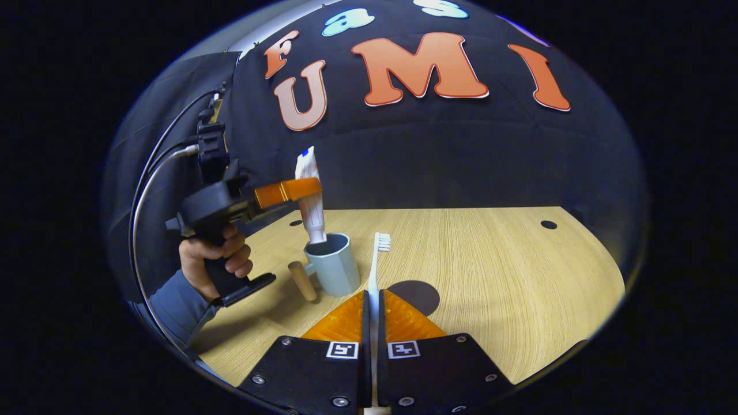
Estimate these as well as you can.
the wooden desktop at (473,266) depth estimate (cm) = 31.2
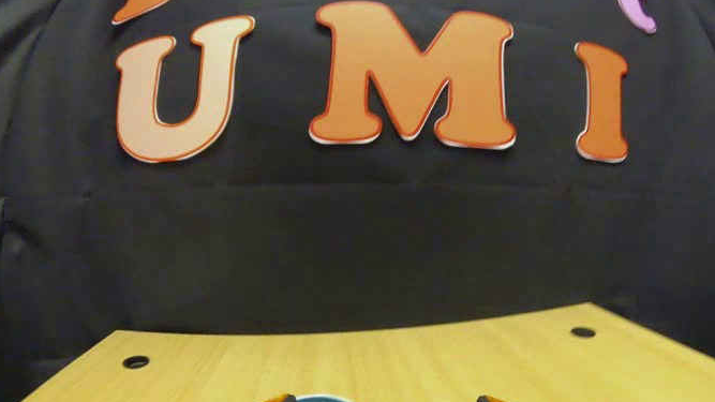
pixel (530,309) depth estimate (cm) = 71.5
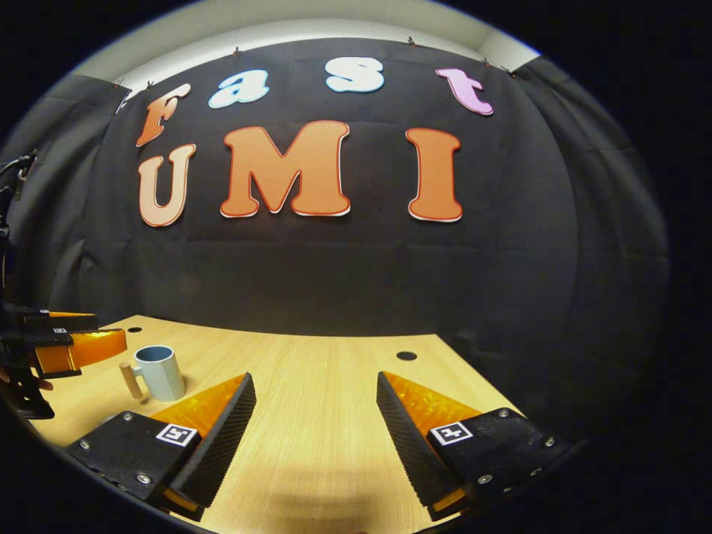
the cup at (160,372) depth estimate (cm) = 25.2
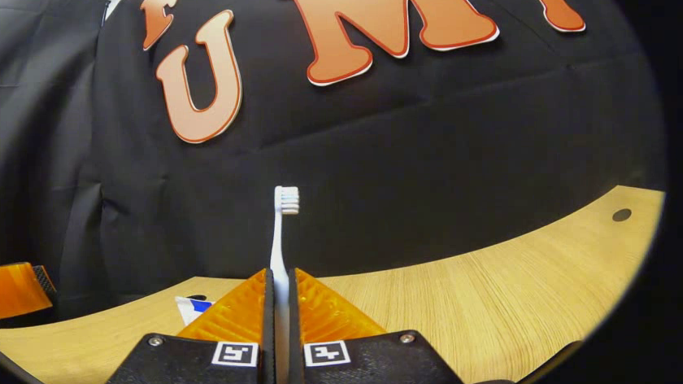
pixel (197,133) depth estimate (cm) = 50.5
